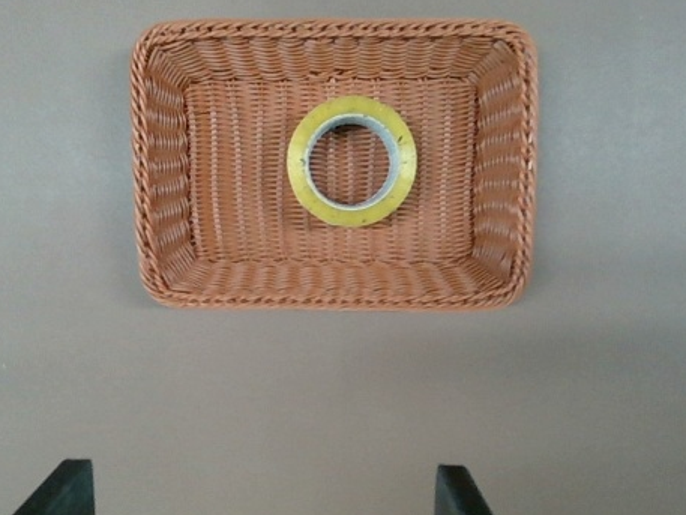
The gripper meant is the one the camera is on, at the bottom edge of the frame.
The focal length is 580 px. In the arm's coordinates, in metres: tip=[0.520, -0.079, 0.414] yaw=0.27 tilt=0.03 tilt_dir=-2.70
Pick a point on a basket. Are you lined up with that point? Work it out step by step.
Basket: pixel (165, 165)
Going straight down, the gripper lands at: (302, 309)
Error right in the picture ≈ -0.123 m
Error up in the picture ≈ 0.130 m
Picture right, in the arm's axes = (cos(yaw), sin(yaw)) = (cos(0.27), sin(0.27)) = (0.964, 0.267)
Picture up, in the arm's axes = (-sin(yaw), cos(yaw)) = (-0.267, 0.964)
Move = error right × picture right + error up × picture up = -0.123 × (0.964, 0.267) + 0.130 × (-0.267, 0.964) = (-0.153, 0.092) m
Goal = tip + move = (0.520, -0.079) + (-0.153, 0.092) = (0.367, 0.013) m
Length of the move = √((-0.153)² + 0.092²) = 0.179 m
Lined up (within 0.02 m)? 0.179 ≥ 0.02, so no
